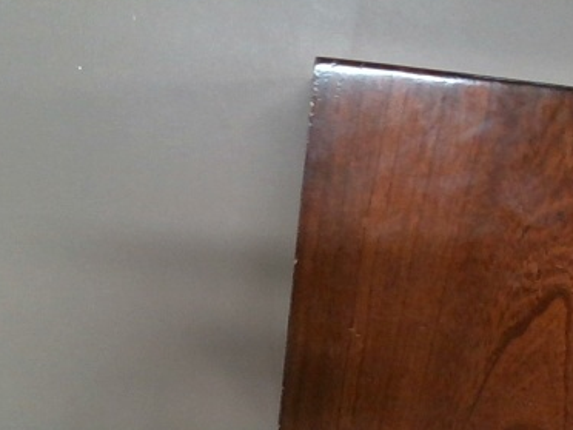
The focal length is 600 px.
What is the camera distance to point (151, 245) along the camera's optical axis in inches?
21.91

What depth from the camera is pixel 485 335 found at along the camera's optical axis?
1.135 feet

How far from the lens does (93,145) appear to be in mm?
543

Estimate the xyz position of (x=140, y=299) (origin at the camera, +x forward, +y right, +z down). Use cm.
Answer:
(56.5, -13.7, 8.0)

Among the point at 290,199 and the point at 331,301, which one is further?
the point at 290,199

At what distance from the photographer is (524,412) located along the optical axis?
0.354 m

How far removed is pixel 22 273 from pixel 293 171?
10.65 inches

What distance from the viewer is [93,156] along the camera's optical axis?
1.787 feet

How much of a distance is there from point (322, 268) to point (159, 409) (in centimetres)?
32.5

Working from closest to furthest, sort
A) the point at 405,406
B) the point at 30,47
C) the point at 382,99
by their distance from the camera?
the point at 382,99
the point at 405,406
the point at 30,47

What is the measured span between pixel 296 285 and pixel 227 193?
0.724ft

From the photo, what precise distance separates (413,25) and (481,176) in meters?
0.237

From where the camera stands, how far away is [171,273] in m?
0.561

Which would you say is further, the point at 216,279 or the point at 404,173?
the point at 216,279

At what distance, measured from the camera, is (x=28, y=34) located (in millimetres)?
529

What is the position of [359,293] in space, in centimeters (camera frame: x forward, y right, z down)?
(34.4, 4.3, 4.6)

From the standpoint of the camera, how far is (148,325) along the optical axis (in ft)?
1.867

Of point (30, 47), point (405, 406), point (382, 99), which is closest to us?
point (382, 99)

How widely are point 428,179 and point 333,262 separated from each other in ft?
0.233

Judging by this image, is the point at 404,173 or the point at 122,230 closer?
the point at 404,173

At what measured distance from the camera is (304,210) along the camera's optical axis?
33.7cm

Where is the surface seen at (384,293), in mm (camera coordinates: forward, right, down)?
(343, 57, 46)

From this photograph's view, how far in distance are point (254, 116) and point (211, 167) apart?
60mm
